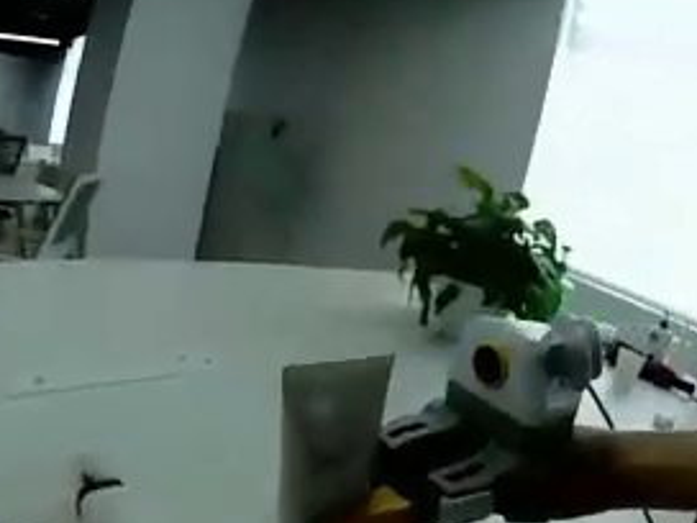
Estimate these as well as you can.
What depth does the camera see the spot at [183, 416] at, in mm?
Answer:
Roughly 528 mm from the viewpoint.
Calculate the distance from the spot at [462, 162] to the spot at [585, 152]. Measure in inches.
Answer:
Around 26.8 in.
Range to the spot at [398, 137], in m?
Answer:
Estimated at 3.182 m.
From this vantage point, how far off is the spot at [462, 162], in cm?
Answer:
The camera is 289.3 cm from the spot at [462, 162].
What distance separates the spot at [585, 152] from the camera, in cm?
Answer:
248.3 cm or so.
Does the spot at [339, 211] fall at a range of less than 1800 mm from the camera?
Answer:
No
